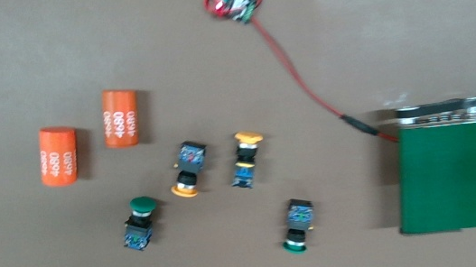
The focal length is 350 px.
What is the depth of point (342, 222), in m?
0.557
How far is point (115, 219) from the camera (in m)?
0.565
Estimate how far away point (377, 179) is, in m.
0.539
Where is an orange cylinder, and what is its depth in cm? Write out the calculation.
Location: (59, 169)
Opposite edges: (57, 126), (58, 185)
Span in the image = sqrt((58 - 57)^2 + (185 - 126)^2) = 59 px
Real span: about 8.6 cm
Distance = focal length * real span / span in the image = 350 * 8.6 / 59 = 51.0 cm
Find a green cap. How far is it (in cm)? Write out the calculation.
Location: (143, 205)
Opposite edges: (130, 204), (155, 204)
Span in the image = 155 - 130 = 25 px
Real span: about 3.7 cm
Distance = focal length * real span / span in the image = 350 * 3.7 / 25 = 51.8 cm
